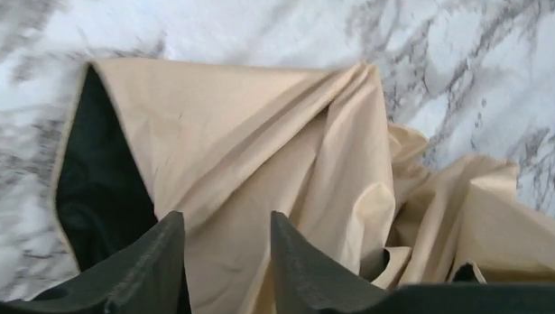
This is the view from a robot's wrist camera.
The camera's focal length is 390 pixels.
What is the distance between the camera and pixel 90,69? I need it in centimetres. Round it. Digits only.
18
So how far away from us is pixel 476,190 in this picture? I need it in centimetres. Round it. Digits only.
18
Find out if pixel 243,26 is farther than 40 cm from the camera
no
